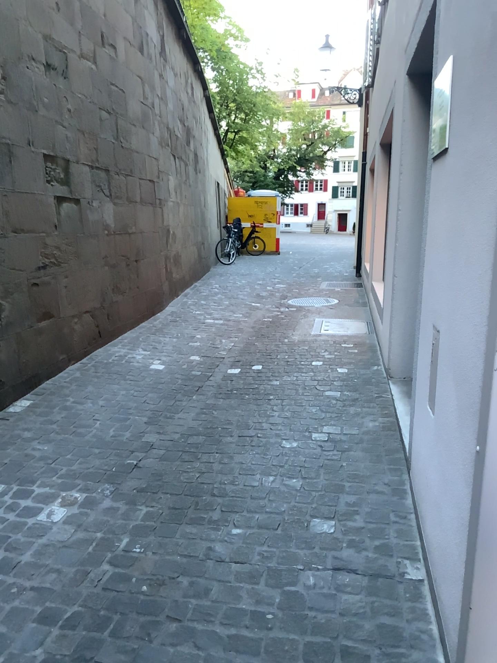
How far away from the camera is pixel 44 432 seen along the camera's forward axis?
10.5 ft

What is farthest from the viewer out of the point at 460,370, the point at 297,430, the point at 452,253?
the point at 297,430

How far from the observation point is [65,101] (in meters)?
4.47

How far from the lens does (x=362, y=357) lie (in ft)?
15.0

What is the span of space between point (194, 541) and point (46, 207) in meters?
2.87

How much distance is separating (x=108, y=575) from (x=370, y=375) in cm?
262

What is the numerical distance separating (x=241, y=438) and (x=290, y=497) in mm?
712

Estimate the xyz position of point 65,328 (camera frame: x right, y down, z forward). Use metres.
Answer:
(-1.45, 0.04, 4.37)

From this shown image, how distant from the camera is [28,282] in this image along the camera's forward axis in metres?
3.85

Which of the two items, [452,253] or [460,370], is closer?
[460,370]

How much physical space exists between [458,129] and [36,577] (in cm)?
205

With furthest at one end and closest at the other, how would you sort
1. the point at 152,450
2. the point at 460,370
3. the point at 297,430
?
the point at 297,430
the point at 152,450
the point at 460,370

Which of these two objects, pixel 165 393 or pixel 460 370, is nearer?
pixel 460 370

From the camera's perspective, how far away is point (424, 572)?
75.6 inches

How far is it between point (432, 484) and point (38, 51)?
401cm

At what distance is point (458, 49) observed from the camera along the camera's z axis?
61.5 inches

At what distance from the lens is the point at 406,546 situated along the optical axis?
6.80ft

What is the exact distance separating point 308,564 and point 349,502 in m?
0.47

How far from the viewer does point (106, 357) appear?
15.3 feet

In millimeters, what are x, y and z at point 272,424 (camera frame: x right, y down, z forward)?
(145, 599, 3291)

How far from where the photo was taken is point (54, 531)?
2.26 meters

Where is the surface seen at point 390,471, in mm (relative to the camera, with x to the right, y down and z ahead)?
(690, 708, 2656)

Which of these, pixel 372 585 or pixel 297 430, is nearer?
pixel 372 585
